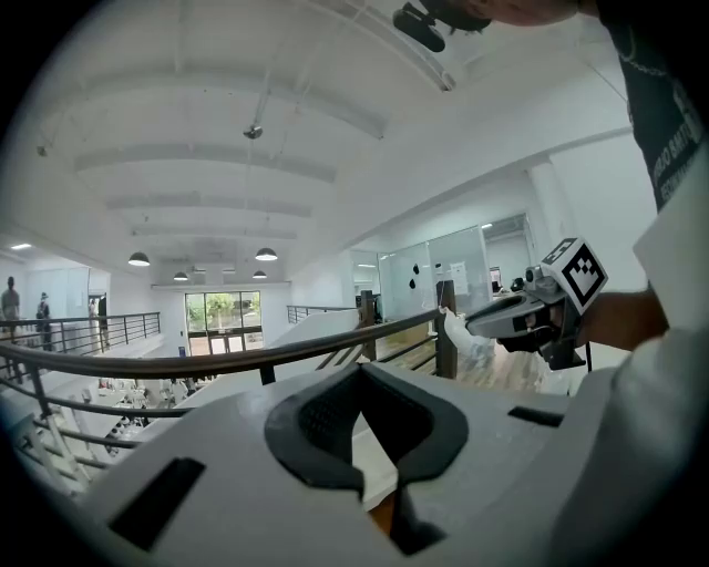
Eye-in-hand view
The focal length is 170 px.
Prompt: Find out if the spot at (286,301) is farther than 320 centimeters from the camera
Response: Yes.

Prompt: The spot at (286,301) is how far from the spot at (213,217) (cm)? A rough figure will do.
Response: Roughly 417 centimeters.

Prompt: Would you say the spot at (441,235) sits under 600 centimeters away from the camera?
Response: Yes.

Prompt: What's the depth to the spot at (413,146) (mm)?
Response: Roughly 1759 millimeters.

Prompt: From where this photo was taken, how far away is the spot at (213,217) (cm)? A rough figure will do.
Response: Roughly 373 centimeters.

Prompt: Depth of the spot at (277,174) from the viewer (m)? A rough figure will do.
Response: Roughly 2.95 meters.

